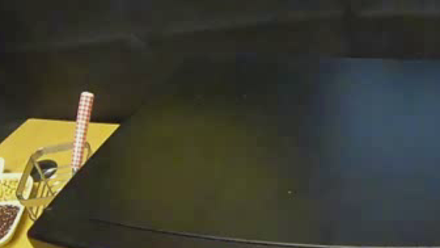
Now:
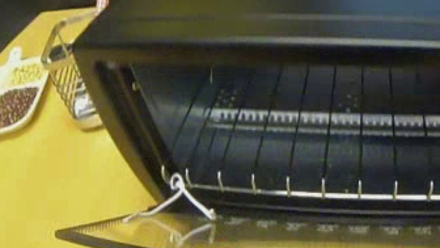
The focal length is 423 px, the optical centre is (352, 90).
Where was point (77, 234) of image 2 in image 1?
out of view
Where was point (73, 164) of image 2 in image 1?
out of view
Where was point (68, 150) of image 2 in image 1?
out of view
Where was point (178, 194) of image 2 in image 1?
out of view
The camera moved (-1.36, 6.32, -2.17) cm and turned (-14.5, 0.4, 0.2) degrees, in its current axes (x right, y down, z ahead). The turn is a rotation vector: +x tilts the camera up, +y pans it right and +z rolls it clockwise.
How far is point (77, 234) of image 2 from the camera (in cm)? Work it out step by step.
In image 1: out of view, so can't triangulate
Depth ≈ 26.8 cm
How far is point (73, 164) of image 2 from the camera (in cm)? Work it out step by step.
In image 1: out of view, so can't triangulate
Depth ≈ 33.4 cm
